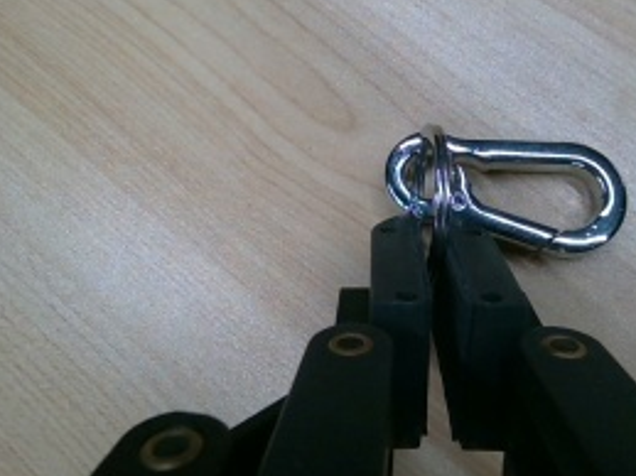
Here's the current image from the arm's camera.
pixel (x=33, y=425) distance from lens: 0.125 m
pixel (x=50, y=195) z-depth: 0.133 m
depth of pixel (x=391, y=268): 0.084 m
pixel (x=195, y=190) distance to camera: 0.125 m
pixel (x=192, y=30) range from camera: 0.131 m
pixel (x=182, y=89) camera range: 0.129 m
